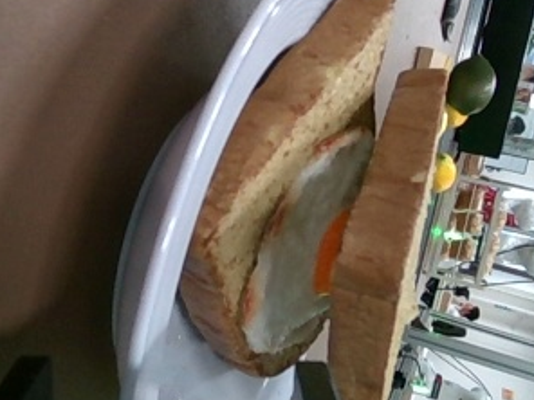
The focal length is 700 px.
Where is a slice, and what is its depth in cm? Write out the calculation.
Location: (374, 281)
Edge pixels: (343, 243), (418, 253)
Span in pixels = √((418 − 343)² + (253 − 243)²) = 76 px
True span ≈ 2.3 cm
Distance from the camera = focal length × true span / span in pixels = 700 × 2.3 / 76 = 21.2 cm
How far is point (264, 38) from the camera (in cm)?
17.8
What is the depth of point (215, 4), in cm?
22.8
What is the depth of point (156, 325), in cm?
15.8
